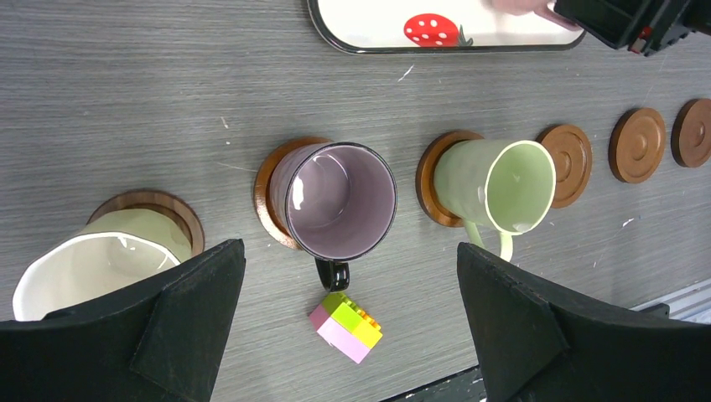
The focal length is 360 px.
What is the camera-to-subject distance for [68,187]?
279 mm

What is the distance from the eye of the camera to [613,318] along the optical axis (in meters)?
0.068

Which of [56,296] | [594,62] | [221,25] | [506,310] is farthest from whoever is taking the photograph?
[594,62]

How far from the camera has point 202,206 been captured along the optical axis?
31.9 cm

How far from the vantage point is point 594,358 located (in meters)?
0.064

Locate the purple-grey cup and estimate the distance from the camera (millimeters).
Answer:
(342,202), 357 millimeters

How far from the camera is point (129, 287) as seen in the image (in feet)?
0.310

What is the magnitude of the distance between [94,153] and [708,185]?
35.32 inches

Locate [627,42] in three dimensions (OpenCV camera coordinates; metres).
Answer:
(0.217, -0.129, 0.285)

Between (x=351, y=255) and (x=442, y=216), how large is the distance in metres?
0.167

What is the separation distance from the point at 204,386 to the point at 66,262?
180 mm

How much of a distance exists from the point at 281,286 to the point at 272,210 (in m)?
0.081

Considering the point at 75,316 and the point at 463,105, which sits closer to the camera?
the point at 75,316

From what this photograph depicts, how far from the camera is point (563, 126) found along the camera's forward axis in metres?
0.456

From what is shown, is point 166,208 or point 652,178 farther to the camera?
point 652,178

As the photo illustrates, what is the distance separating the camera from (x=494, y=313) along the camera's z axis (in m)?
0.109

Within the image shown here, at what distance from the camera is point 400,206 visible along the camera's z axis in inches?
15.64

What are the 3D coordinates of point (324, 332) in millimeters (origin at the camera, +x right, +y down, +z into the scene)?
(-29, 126, 352)
